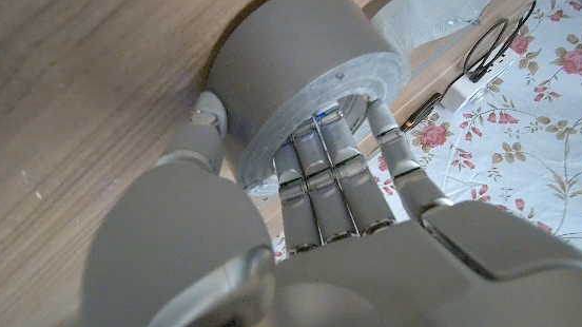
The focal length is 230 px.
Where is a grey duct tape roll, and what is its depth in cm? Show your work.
Location: (306, 55)
Edges: (229, 128), (368, 22)
Span in pixels = √((368 - 229)² + (128 - 22)²) = 175 px
Physical span ≈ 9.0 cm
Distance = focal length × physical span / span in pixels = 230 × 9.0 / 175 = 11.8 cm
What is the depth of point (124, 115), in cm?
12.4
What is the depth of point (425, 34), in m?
0.253
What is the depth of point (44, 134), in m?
0.108
